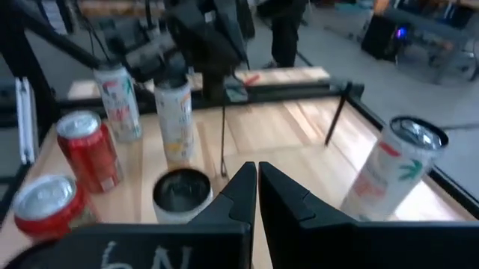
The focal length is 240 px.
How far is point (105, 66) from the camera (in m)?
0.414
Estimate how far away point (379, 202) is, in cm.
28.3
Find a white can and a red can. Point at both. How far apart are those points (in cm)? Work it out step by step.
White can: at (112, 75), depth ≈ 40.8 cm
Red can: at (54, 208), depth ≈ 23.7 cm
Gap across the image ≈ 17.4 cm
Depth gap = 40.8 - 23.7 = 17.1 cm
Distance = √(gap across the image² + depth gap²) = √(17.4² + 17.1²) = 24.4 cm
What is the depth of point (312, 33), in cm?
383.2
